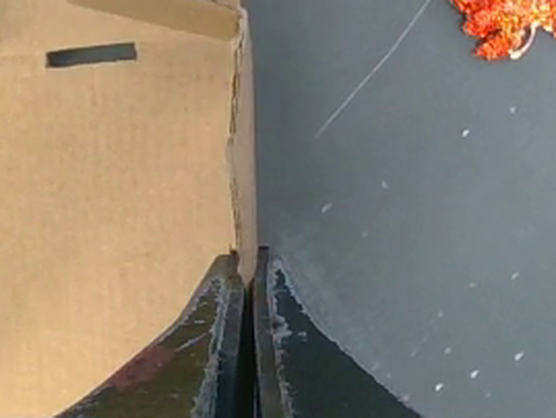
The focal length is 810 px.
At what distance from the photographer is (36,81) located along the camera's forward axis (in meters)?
0.203

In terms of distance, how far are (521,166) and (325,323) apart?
0.251ft

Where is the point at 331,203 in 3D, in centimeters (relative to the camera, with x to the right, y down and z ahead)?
(1.6, -0.2, 23.9)

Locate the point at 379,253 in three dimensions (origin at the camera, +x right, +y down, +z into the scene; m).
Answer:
(0.030, 0.013, 0.243)

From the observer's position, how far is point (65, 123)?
201 mm

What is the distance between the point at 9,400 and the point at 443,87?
15.1 cm

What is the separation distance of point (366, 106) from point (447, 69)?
0.027 m

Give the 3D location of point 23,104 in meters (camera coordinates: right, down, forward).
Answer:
(-0.065, -0.027, 0.205)

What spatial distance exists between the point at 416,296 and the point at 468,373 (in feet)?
0.098

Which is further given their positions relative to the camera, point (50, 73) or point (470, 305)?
point (470, 305)

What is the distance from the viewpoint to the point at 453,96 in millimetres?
241

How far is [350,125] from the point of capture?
0.237 meters

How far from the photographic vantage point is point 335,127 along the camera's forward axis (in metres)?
0.236

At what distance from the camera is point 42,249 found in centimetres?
20.9

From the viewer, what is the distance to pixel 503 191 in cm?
24.7

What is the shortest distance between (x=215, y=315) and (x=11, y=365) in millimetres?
126

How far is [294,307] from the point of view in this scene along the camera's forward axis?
0.387 ft

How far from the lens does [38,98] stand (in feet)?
0.667

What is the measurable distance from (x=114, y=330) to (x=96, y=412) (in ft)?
0.407
